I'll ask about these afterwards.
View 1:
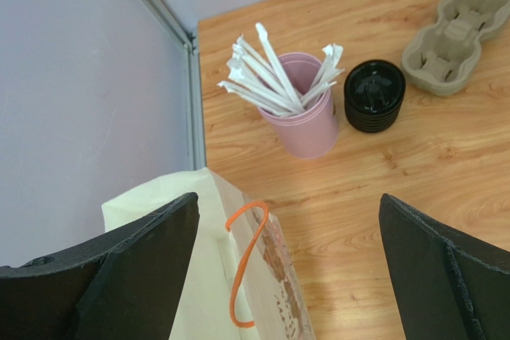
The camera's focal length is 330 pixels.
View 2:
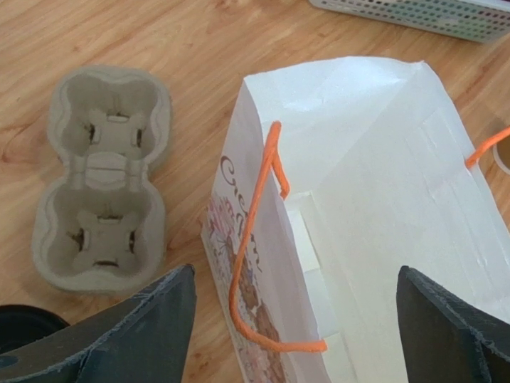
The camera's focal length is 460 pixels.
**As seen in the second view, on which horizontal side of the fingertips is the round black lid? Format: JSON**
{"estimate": "left"}

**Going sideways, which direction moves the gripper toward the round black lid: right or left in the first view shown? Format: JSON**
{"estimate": "right"}

